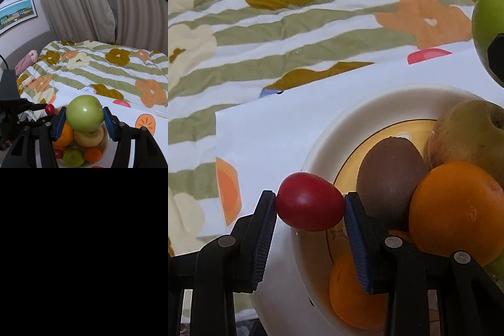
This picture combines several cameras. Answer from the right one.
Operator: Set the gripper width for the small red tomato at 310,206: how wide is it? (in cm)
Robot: approximately 3.5 cm
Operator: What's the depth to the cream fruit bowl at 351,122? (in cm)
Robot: approximately 16.5 cm
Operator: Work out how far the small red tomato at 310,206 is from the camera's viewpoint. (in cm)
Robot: approximately 10.6 cm
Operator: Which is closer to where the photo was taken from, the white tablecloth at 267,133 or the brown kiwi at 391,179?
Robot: the brown kiwi
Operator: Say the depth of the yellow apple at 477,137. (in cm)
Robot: approximately 11.0 cm
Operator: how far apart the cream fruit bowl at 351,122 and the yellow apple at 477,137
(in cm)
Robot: approximately 8.7 cm
